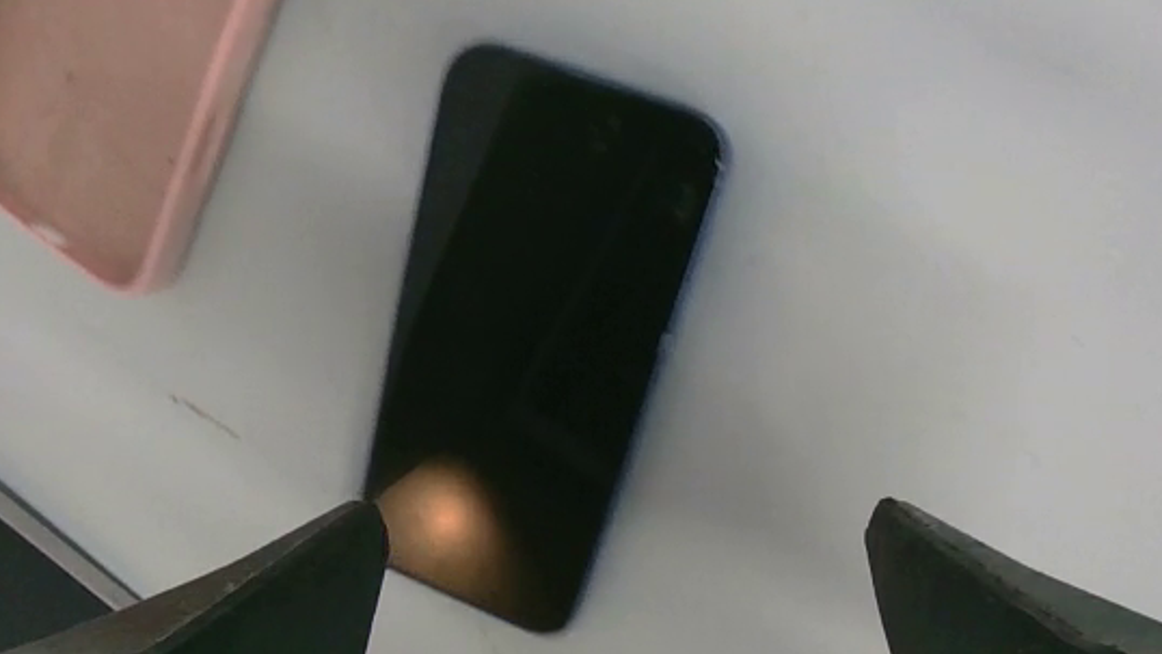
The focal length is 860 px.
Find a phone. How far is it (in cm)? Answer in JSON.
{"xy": [566, 193], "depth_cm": 20.1}
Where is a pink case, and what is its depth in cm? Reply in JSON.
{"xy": [119, 16], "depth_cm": 22.5}
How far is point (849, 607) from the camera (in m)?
0.232
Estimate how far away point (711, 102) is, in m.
0.195
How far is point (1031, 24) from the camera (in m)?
0.176
